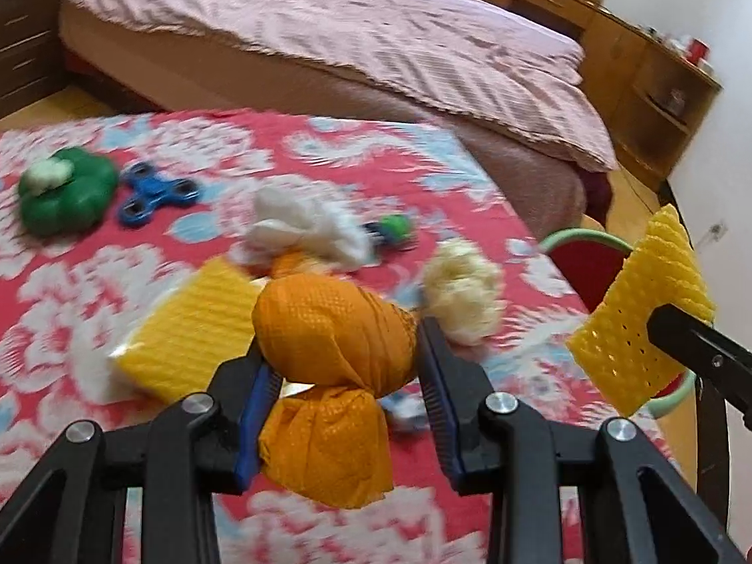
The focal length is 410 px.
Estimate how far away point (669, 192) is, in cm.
185.0
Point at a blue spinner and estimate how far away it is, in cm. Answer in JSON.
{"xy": [158, 194], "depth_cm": 29.4}
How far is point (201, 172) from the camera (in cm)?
34.2
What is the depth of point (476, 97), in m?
0.803
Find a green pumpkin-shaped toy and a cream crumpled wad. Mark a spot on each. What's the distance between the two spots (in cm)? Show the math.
Green pumpkin-shaped toy: at (68, 188), depth ≈ 24.9 cm
Cream crumpled wad: at (460, 287), depth ≈ 25.0 cm
Difference across the image ≈ 28.6 cm
Depth difference = 25.0 - 24.9 = 0.1 cm
Total distance = sqrt(difference across the image^2 + depth difference^2) = sqrt(28.6^2 + 0.1^2) = 28.6 cm
